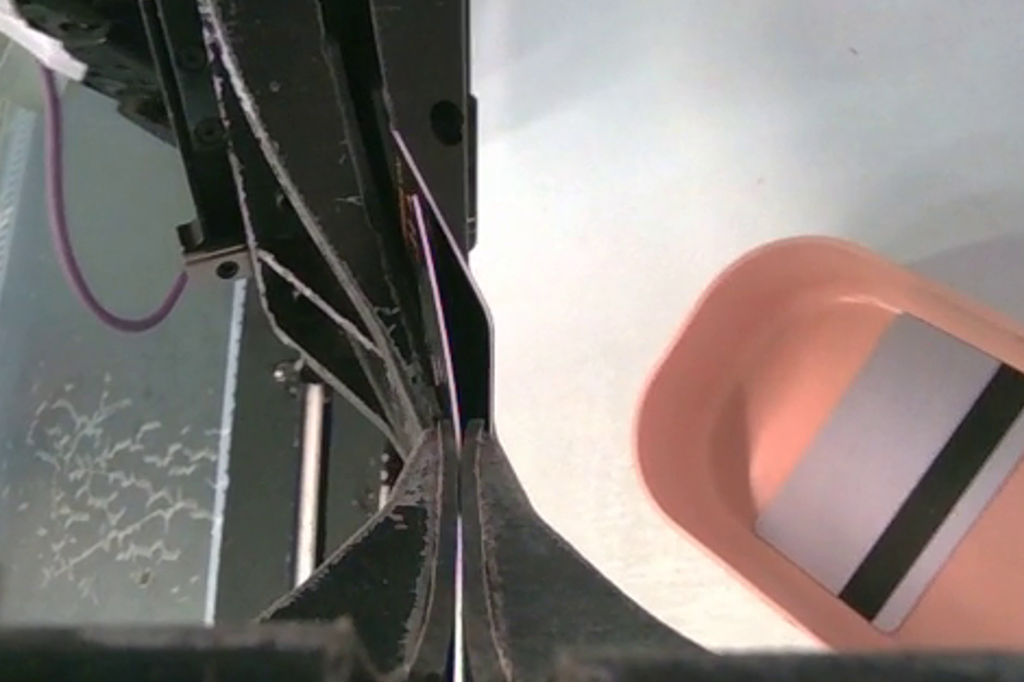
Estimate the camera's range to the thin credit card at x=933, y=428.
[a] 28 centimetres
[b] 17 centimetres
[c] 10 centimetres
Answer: a
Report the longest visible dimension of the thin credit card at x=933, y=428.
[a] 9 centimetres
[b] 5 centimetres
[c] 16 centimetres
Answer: a
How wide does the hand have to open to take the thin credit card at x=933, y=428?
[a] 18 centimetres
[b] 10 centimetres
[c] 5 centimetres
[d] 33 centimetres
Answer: c
